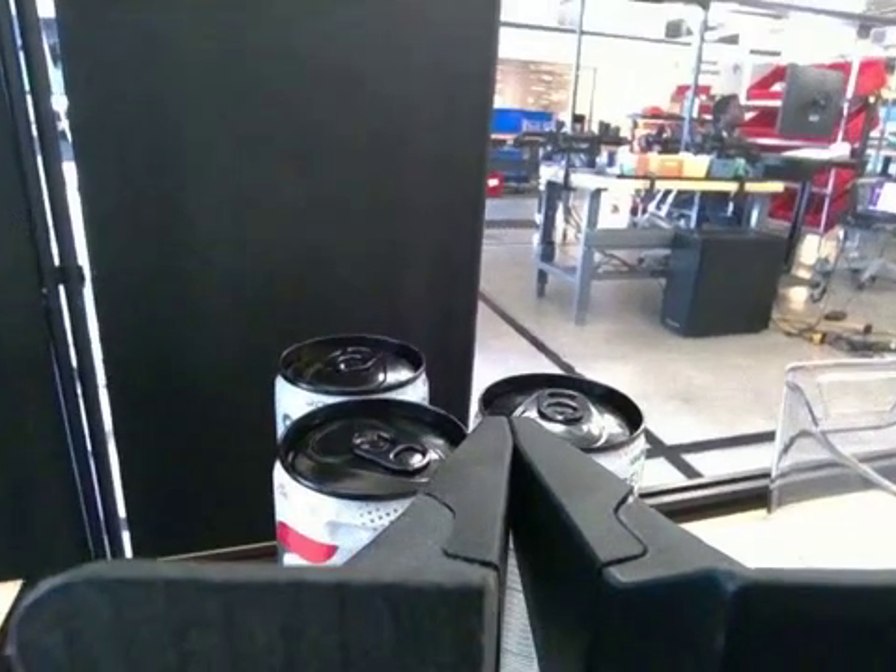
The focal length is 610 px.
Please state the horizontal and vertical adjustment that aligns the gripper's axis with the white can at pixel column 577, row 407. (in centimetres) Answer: 3.0 right and 3.6 down
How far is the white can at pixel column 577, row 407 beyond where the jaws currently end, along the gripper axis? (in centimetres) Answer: 8.8
